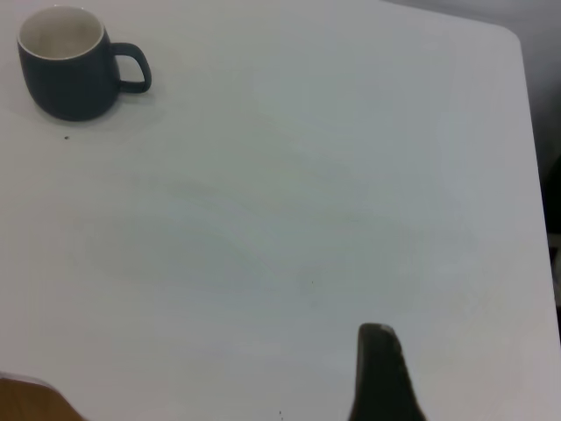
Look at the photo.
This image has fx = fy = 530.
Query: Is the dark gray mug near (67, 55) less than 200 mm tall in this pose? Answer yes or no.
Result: Yes.
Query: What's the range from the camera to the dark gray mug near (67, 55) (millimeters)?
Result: Approximately 567 mm.
